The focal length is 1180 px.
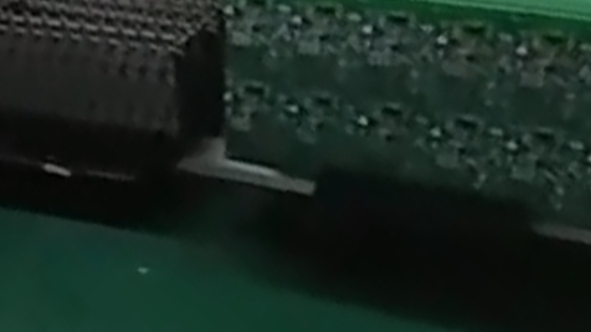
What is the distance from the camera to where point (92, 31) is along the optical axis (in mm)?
859

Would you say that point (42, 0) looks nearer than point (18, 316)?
No

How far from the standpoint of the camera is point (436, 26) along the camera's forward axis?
0.748m

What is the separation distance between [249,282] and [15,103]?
234 millimetres

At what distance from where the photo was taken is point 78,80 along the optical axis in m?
0.856

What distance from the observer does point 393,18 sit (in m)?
0.757

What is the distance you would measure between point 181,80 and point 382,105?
0.531 ft

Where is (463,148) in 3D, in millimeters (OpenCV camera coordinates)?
(109, -11, 768)

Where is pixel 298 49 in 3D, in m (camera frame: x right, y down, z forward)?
(0.002, -0.078, 0.791)

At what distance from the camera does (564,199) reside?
2.478 ft

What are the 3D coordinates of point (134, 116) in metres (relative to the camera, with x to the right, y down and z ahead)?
(-0.118, -0.036, 0.861)

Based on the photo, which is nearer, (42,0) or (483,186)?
(483,186)

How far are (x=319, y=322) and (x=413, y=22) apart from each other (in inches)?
7.98

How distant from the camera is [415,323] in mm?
781

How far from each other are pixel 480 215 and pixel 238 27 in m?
0.204

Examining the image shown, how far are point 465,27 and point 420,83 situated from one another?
0.048 m

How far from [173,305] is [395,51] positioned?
22.1 cm

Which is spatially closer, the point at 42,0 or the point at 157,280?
the point at 157,280

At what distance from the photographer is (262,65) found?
2.650 ft

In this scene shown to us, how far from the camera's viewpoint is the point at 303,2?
0.772m

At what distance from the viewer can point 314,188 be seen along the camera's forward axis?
0.816 metres
